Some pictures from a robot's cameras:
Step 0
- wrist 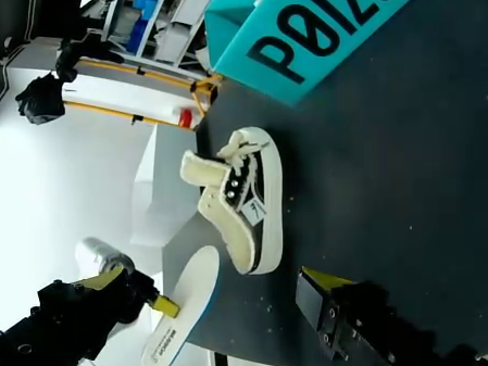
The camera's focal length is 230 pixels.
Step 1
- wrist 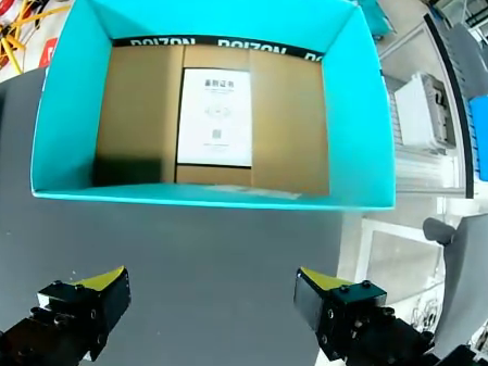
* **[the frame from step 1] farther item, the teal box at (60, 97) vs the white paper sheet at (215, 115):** the white paper sheet
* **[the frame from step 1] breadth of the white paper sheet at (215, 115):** 0.112 m
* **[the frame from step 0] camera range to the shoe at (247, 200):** 0.339 m
